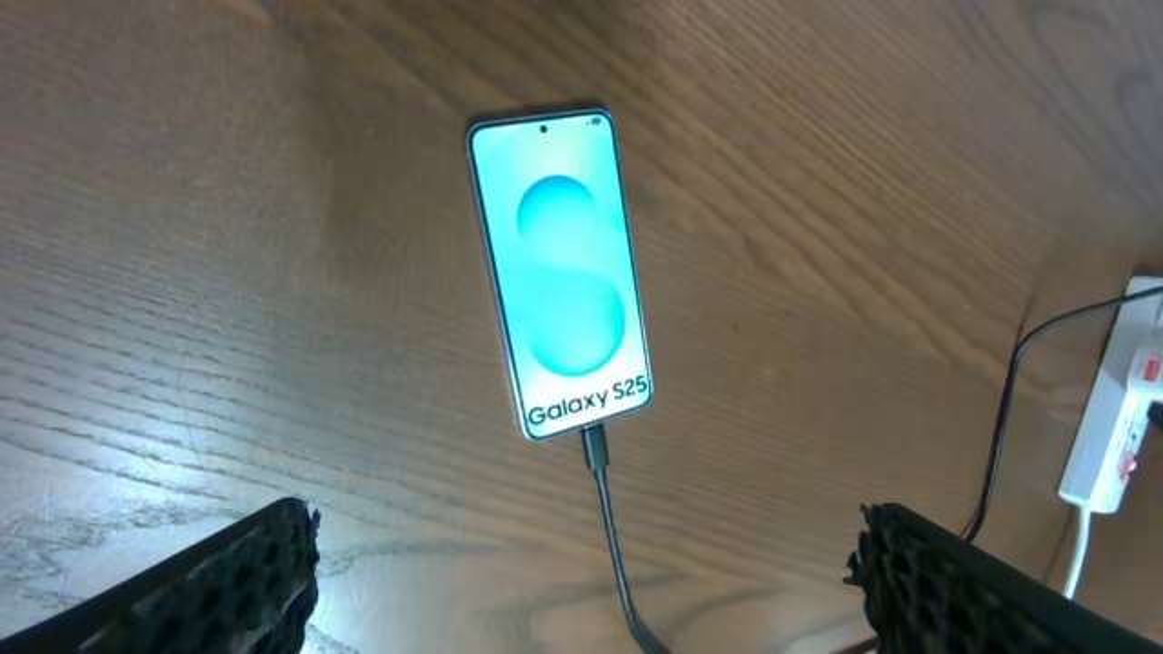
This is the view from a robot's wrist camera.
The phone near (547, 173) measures 7 cm across.
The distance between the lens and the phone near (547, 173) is 26 cm.
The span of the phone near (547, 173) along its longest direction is 15 cm.
